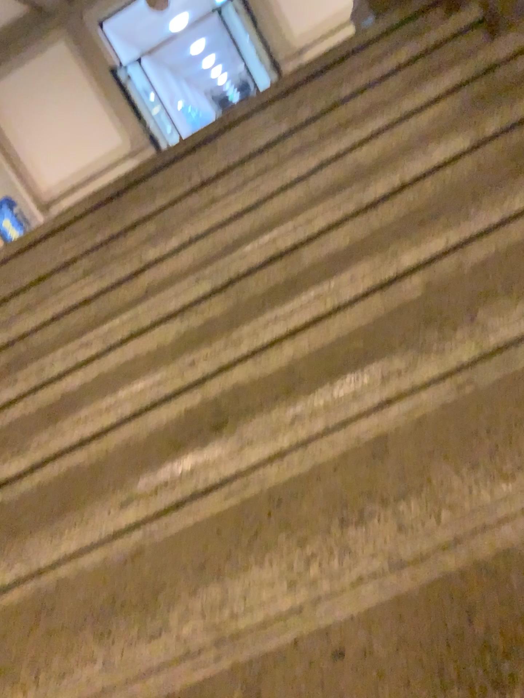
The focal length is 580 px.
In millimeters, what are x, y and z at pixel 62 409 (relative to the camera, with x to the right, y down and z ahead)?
(-658, 225, 1940)

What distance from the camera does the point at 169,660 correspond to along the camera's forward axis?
1.27m

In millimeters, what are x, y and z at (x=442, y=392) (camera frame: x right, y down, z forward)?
(434, 122, 1391)

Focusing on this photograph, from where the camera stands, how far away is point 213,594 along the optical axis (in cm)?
120

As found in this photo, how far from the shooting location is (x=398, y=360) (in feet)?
4.51

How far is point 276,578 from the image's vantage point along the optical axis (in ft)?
3.86

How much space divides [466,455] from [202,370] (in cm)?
84

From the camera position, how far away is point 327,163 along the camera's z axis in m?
2.08

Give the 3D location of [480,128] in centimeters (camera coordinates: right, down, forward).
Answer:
(68, -66, 180)

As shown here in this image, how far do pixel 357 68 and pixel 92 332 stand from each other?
153 cm

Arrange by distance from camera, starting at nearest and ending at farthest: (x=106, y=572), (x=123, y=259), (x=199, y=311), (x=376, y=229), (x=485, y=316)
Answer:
(x=485, y=316) → (x=106, y=572) → (x=376, y=229) → (x=199, y=311) → (x=123, y=259)

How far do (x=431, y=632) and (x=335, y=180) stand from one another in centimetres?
143

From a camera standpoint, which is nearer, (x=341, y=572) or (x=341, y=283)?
(x=341, y=572)

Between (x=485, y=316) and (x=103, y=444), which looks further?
(x=103, y=444)

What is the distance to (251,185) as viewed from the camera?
223cm

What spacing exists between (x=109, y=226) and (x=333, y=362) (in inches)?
60.4

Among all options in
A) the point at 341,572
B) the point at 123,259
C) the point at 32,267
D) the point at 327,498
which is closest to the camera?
the point at 341,572

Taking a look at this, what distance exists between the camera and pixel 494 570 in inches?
42.4

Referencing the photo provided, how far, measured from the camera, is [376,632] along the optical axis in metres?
1.09

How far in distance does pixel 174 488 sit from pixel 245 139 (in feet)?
5.33

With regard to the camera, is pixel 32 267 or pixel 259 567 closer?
pixel 259 567

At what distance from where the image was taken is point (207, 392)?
5.70 ft

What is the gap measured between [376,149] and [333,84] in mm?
580
